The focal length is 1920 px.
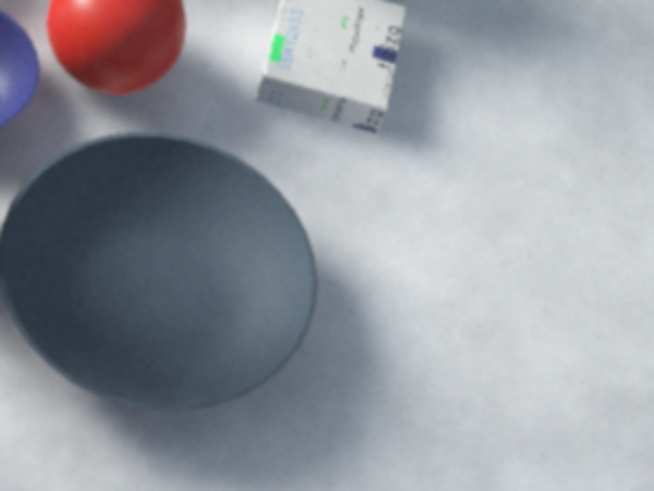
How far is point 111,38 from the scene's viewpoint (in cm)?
108.1

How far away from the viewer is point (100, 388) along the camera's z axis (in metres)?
1.008

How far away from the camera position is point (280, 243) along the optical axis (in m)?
1.081

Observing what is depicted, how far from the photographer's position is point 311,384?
1067mm

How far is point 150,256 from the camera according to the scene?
1082mm

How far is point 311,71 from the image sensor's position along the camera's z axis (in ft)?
3.767

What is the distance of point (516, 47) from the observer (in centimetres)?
122.9

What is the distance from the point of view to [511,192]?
1.167 metres

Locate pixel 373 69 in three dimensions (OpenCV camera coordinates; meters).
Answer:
(0.028, -0.106, 1.159)

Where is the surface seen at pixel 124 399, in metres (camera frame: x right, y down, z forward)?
(-0.106, 0.080, 1.003)

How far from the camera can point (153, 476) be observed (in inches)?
39.99
